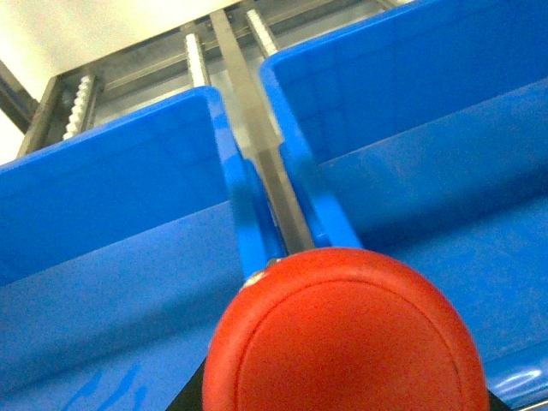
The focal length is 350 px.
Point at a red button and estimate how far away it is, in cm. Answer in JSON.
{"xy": [345, 330], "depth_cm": 6.8}
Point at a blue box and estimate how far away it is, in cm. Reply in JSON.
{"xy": [135, 223], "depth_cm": 43.9}
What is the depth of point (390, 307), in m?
0.070
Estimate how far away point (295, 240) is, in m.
0.372
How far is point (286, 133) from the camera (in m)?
0.266
